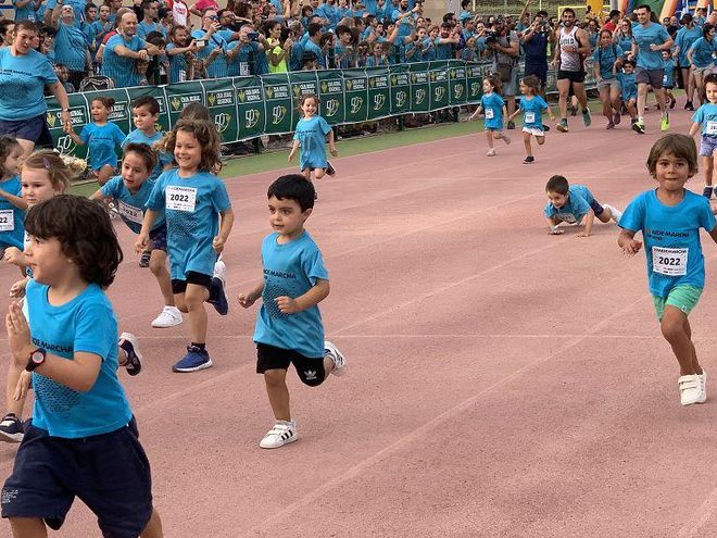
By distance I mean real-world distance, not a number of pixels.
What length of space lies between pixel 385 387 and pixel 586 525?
2.75 metres

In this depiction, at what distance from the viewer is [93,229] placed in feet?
15.1

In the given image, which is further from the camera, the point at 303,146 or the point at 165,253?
the point at 303,146

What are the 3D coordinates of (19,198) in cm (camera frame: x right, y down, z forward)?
(-251, -52, 1009)

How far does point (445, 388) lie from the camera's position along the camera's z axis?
8.40 m

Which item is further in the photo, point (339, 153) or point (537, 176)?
point (339, 153)

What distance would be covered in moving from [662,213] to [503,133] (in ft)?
52.3

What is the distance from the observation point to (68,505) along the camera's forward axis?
4.89 m

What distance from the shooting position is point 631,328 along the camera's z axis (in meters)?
9.85

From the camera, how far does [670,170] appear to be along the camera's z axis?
7.78m

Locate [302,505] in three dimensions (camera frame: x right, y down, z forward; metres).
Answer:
(-0.26, 1.11, 6.36)

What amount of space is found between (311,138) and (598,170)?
4.70 metres

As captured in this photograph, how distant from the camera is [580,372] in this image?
28.4ft

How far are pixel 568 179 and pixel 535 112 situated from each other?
3.34m

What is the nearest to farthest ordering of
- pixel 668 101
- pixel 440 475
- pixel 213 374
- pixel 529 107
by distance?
pixel 440 475 → pixel 213 374 → pixel 529 107 → pixel 668 101

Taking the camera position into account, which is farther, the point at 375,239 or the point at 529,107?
the point at 529,107

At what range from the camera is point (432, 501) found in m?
6.32

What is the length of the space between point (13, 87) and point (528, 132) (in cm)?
991

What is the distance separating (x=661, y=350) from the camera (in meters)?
9.17

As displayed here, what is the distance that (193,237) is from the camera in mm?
9247

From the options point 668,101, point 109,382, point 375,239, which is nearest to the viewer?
point 109,382

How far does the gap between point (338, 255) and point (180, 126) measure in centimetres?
460

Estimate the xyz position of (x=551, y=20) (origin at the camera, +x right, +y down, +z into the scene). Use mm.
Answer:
(5765, -7438, 40563)
